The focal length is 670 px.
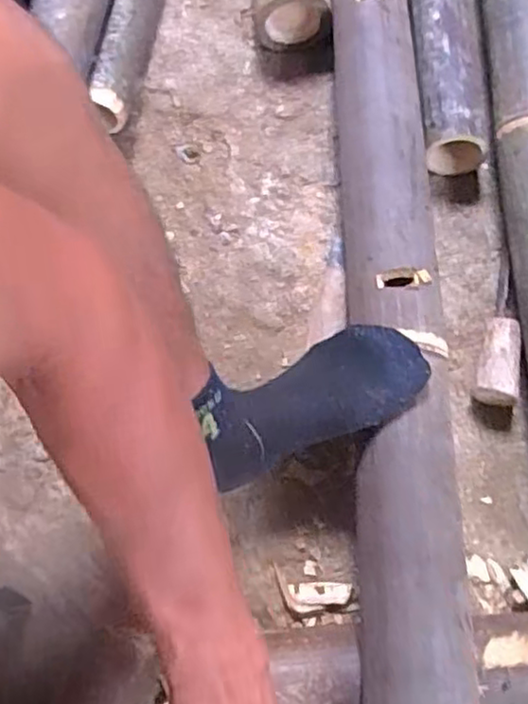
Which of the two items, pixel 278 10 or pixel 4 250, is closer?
pixel 4 250

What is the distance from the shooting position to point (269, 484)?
0.648 meters

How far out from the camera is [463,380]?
2.205ft

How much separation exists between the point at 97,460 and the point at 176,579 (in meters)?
0.077

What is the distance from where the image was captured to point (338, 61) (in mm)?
703

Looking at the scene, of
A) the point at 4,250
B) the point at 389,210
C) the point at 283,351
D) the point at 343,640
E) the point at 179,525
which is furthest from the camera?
the point at 283,351

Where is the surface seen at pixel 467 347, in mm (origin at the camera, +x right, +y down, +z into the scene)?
(211, -6, 682)

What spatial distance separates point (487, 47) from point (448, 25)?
5.4 cm

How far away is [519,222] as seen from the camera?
2.125 feet

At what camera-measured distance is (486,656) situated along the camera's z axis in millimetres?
543

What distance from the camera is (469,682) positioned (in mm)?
478

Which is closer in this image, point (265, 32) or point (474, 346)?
point (474, 346)

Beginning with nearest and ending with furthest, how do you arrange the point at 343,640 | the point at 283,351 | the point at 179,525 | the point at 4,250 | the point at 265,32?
1. the point at 4,250
2. the point at 179,525
3. the point at 343,640
4. the point at 283,351
5. the point at 265,32

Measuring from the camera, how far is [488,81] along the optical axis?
71.8 cm

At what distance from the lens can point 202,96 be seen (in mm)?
793

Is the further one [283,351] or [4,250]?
[283,351]

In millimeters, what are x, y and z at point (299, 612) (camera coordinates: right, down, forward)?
(34, 232, 614)

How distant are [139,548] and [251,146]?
1.774ft

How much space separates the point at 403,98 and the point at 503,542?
1.429 feet

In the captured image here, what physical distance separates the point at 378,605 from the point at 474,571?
0.487 ft

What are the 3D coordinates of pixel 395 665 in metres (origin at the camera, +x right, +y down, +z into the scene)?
(0.096, 0.225, 0.494)

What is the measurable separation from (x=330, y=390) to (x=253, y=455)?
3.34 inches

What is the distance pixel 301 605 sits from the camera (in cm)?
61.4
